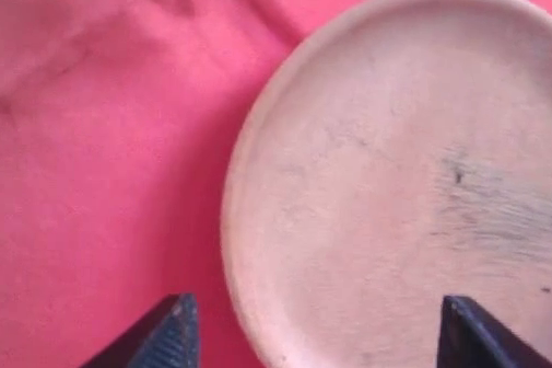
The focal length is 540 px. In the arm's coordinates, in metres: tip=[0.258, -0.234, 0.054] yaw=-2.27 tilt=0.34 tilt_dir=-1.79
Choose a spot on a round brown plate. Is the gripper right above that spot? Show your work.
Round brown plate: at (436, 148)
Going straight down, the gripper lands at: (268, 255)
Offset right in the picture ~ 0.060 m
Offset up in the picture ~ 0.032 m
Picture right, in the arm's axes = (cos(yaw), sin(yaw)) = (cos(-2.27), sin(-2.27)) = (-0.644, -0.765)
Picture up, in the arm's axes = (-sin(yaw), cos(yaw)) = (0.765, -0.644)
Move = offset right * picture right + offset up * picture up = 0.060 * (-0.644, -0.765) + 0.032 * (0.765, -0.644) = (-0.014, -0.067) m
New position = tip + move = (0.258, -0.234) + (-0.014, -0.067) = (0.244, -0.301) m
Length of the move = sqrt((-0.014)**2 + (-0.067)**2) = 0.068 m
Lined up (within 0.02 m)? 0.068 >= 0.02, so no
